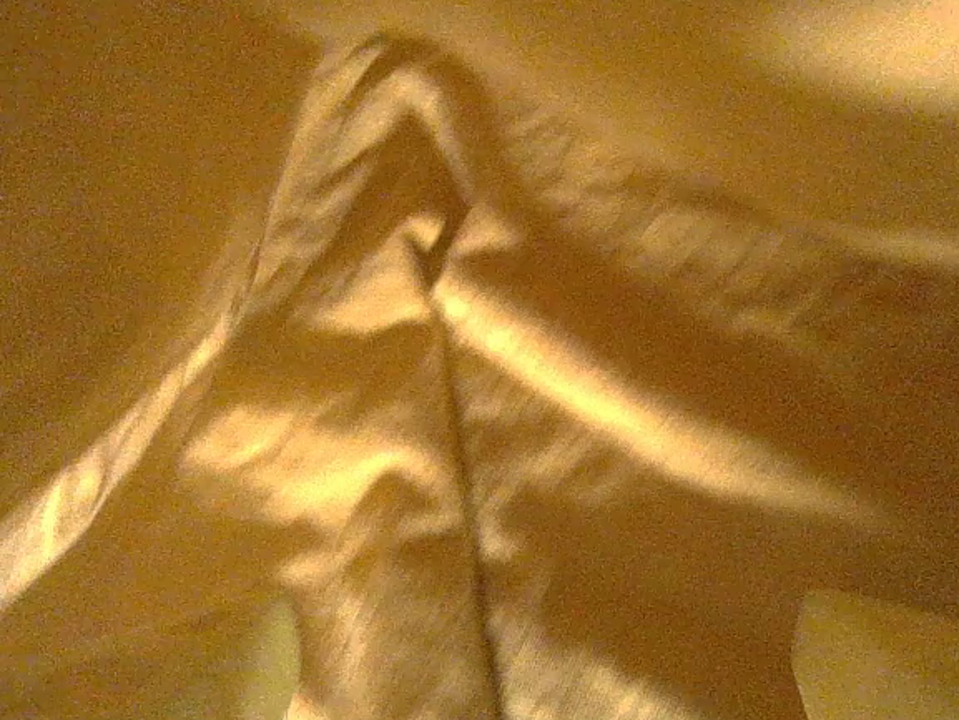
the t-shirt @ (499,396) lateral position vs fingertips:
left by 1.0 cm
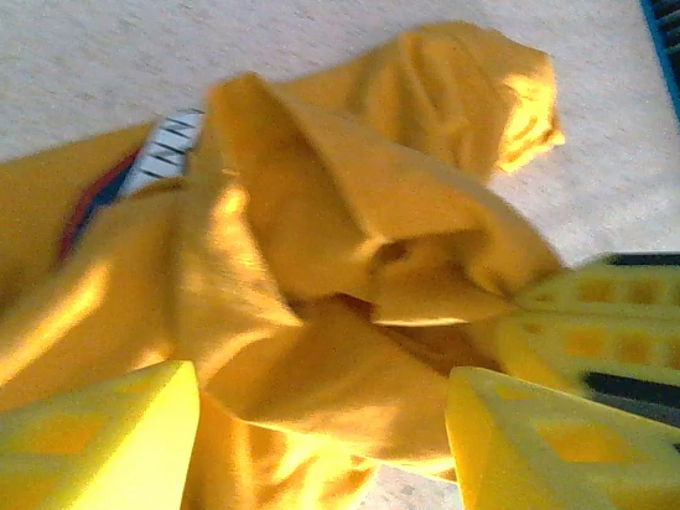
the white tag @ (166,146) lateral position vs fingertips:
left by 7.3 cm
